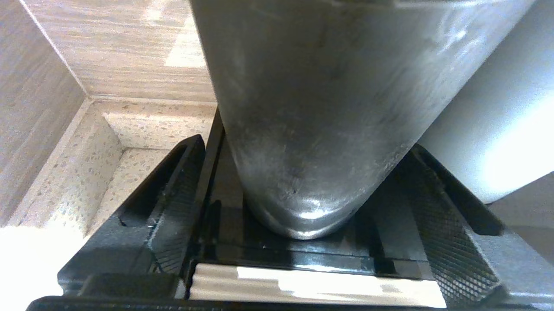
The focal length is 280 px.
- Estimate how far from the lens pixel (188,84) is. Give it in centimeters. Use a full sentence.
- Measured from the camera, pixel (188,84) is 20.0cm away.
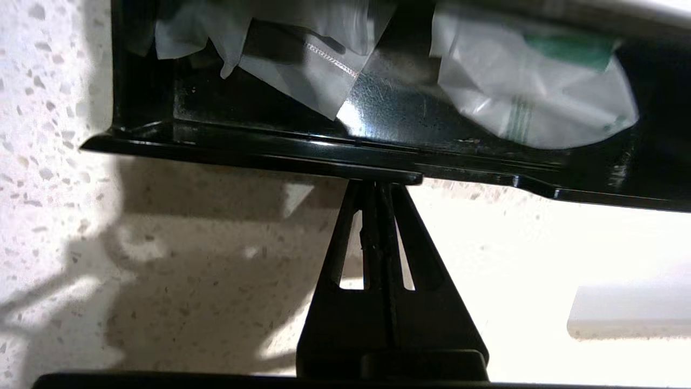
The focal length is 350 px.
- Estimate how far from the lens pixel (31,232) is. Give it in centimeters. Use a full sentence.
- Measured from the camera, pixel (31,232) is 13.6cm away.
